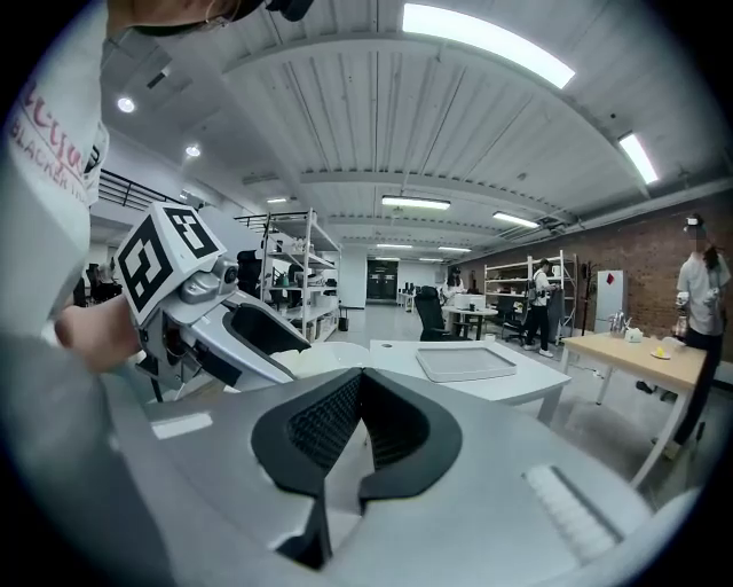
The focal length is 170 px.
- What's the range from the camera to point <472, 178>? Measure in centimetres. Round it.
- 209 centimetres
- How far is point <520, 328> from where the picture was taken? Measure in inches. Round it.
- 110 inches
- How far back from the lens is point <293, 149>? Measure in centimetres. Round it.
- 175 centimetres
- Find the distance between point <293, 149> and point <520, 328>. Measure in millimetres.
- 4912 millimetres
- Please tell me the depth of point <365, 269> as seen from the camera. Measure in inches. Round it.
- 203 inches
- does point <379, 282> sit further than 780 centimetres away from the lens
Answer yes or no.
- no
